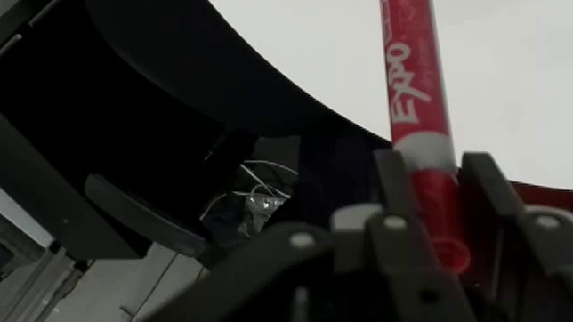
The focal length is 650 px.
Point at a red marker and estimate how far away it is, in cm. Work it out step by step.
Position in the image: (415, 88)
Edge pixels: (390, 117), (445, 109)
Size in the image = √((445 - 390)² + (117 - 109)²) = 56 px
Physical size ≈ 1.6 cm
Distance = focal length · physical size / size in the image = 650 · 1.6 / 56 = 18.6 cm
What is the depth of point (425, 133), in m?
0.17
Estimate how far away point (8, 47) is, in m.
1.21
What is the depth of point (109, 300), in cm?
183.0
